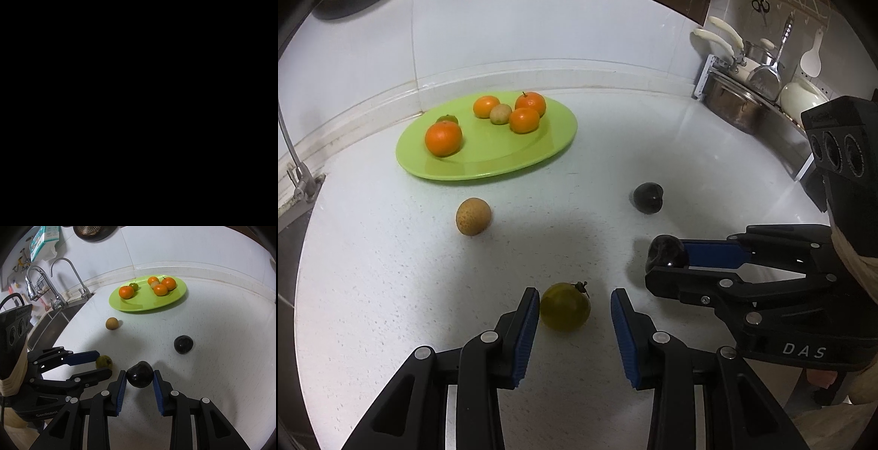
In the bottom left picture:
Is the dark plum at column 140, row 374's width under 0.04 metres?
[1] Yes
[2] No
Answer: [1] Yes
Work out which of the sink at column 51, row 322 and the dark plum at column 140, row 374 is closer to the camera.
[1] the sink
[2] the dark plum
Answer: [2] the dark plum
Report the point-to-point distance between the dark plum at column 140, row 374 and the sink at column 51, row 322.
[1] 1.143 metres
[2] 0.681 metres
[3] 0.405 metres
Answer: [2] 0.681 metres
